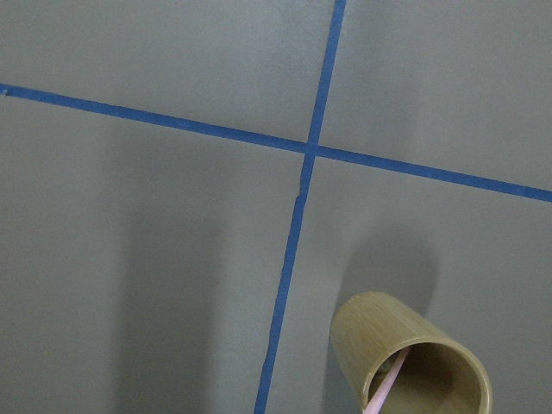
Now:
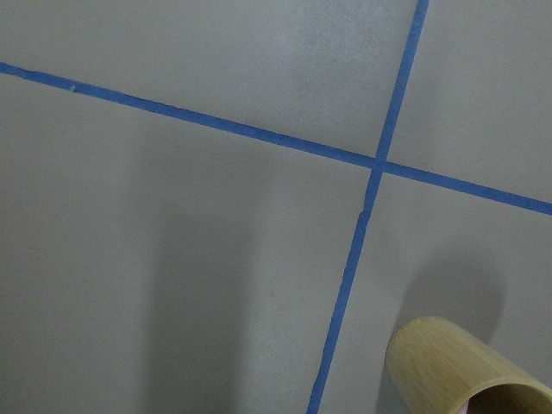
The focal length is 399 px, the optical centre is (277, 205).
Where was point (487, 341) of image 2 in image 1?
[425, 312]
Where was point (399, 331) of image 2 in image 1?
[341, 308]
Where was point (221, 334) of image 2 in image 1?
[169, 324]
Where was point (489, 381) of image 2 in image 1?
[404, 342]
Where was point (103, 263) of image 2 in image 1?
[48, 263]
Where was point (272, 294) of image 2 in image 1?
[217, 281]
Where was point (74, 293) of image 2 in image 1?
[21, 294]
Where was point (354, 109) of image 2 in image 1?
[284, 97]
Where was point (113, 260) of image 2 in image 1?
[57, 259]
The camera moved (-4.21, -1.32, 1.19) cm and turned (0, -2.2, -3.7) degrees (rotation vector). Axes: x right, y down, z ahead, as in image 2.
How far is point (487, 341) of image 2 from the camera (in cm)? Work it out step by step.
Match in image 1: (425, 312)
Lens distortion: small
Without the rotation = (425, 312) rotated by (0, 2.2, 3.7) degrees = (435, 324)
Shift in x = 435 - 487 = -52 px
Pixels from centre = 435 - 277 = 158 px
Depth = (focal length * move right - pixels from centre * move ahead) / shift = (399 * (-4.21) - 158 * 1.19) / (-52) = (-1679.79 - 188.02) / (-52) = -1867.81 / (-52) = 35.9 cm
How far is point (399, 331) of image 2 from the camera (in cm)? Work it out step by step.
Match in image 1: (341, 308)
Lens distortion: small
Without the rotation = (341, 308) rotated by (0, 2.2, 3.7) degrees = (350, 313)
Shift in x = 350 - 399 = -49 px
Pixels from centre = 350 - 277 = 73 px
Depth = (focal length * move right - pixels from centre * move ahead) / shift = (399 * (-4.21) - 73 * 1.19) / (-49) = (-1679.79 - 86.87) / (-49) = -1766.66 / (-49) = 36.1 cm
